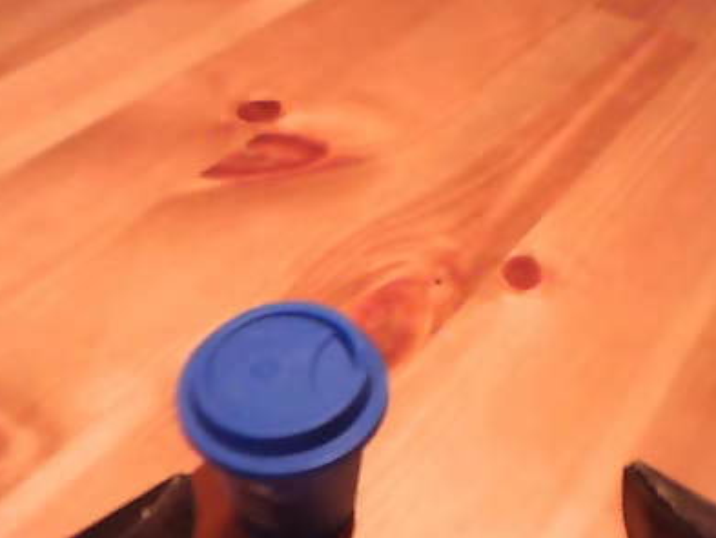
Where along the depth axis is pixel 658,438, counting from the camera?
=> Approx. 0.176 metres
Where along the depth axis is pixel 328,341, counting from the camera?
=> Approx. 0.142 metres
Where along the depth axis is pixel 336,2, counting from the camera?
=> Approx. 0.329 metres
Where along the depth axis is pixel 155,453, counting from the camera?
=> Approx. 0.173 metres
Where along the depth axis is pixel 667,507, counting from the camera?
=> Approx. 0.106 metres
